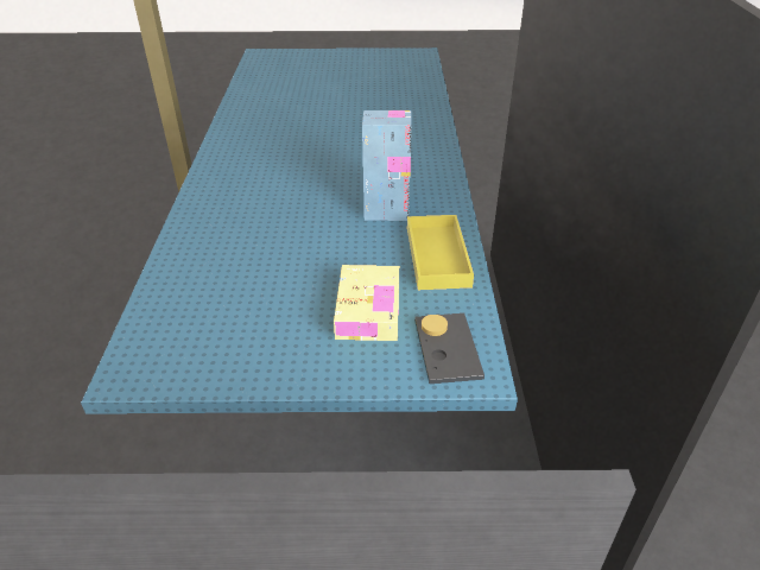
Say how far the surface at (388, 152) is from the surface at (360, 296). 32.6cm
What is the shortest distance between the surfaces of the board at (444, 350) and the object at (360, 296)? 2.9cm
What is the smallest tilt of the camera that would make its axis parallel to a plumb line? 51°
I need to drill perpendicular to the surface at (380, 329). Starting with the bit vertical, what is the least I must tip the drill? 90°
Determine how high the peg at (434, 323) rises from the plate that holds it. 0.9cm
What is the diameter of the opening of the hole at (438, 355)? 2.5cm
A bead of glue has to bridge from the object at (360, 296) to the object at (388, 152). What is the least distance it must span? 21.2cm
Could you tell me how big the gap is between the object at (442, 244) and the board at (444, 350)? 7.9cm
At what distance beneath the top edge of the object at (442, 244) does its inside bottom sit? 2.5cm
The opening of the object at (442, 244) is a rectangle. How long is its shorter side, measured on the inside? 9.2cm
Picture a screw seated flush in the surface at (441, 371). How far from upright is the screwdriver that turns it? 1°
